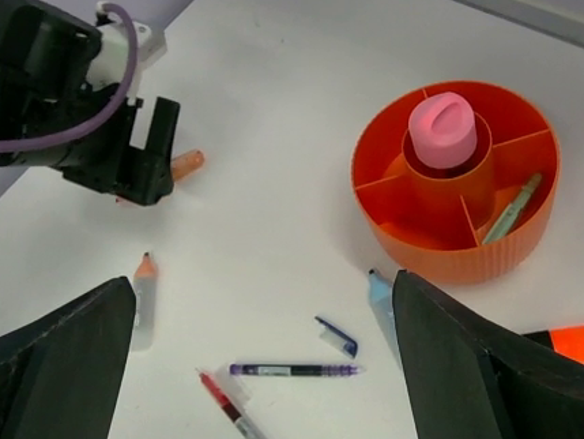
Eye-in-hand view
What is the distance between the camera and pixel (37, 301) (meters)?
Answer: 0.598 m.
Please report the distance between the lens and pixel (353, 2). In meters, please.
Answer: 0.640 m.
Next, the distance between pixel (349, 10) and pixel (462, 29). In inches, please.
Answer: 5.5 in.
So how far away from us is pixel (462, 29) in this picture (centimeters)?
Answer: 56.8 cm.
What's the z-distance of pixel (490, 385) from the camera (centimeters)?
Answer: 8.0 cm.
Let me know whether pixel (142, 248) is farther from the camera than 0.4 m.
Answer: Yes.
